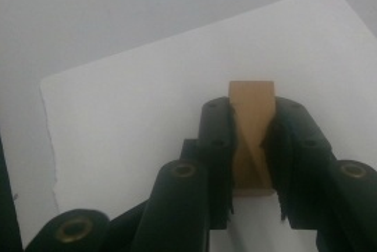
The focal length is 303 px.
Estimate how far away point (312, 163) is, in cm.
7.6
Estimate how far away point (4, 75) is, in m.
0.123
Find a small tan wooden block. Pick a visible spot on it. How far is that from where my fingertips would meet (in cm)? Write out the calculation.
Where the fingertips would meet: at (249, 138), depth ≈ 11.2 cm
Small tan wooden block: at (252, 131), depth ≈ 9.6 cm
Forward = object depth - fingertip depth = 9.6 - 11.2 = -1.6 cm
Right of the fingertips ≈ 0.0 cm
Down from the fingertips ≈ -0.3 cm
Distance = √(forward² + right² + down²) = √((-1.6)² + 0.0² + (-0.3)²) = 1.6 cm
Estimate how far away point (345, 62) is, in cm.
13.4
